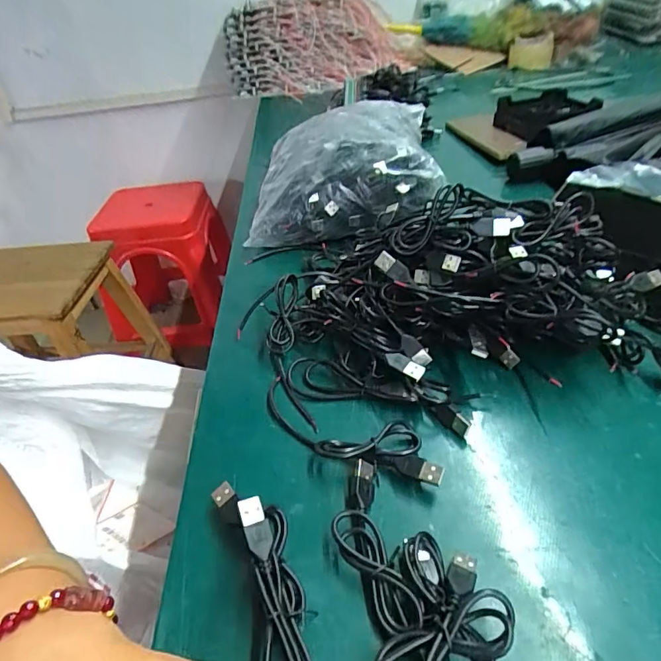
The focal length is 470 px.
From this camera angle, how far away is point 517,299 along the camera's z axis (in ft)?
1.179

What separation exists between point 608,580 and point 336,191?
1.351 ft

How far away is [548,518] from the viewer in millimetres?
281

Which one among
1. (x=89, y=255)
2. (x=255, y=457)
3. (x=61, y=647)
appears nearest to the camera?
(x=61, y=647)

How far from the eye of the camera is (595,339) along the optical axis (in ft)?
1.236

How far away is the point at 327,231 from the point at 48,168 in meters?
1.262

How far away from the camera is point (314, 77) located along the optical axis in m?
1.140

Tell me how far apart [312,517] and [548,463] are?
0.158 meters

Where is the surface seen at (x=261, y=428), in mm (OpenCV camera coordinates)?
(-50, 71, 346)

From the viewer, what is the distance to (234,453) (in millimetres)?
324

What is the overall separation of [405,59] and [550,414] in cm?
115.4

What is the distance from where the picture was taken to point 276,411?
14.08 inches

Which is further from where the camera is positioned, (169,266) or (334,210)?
(169,266)

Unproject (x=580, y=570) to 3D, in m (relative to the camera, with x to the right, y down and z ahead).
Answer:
(0.136, 0.131, 0.259)

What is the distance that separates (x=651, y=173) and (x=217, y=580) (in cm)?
54.3

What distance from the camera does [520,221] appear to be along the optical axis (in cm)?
39.8

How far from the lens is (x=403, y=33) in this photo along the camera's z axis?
1270 millimetres

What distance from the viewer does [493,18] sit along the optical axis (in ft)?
3.949

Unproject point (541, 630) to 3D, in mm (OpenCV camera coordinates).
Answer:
(105, 150, 237)

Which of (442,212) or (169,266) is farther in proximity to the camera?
(169,266)

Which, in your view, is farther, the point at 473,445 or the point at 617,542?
the point at 473,445

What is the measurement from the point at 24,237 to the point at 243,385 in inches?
59.52

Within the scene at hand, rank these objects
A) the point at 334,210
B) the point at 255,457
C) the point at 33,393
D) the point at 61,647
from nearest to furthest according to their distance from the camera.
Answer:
the point at 61,647 < the point at 255,457 < the point at 334,210 < the point at 33,393
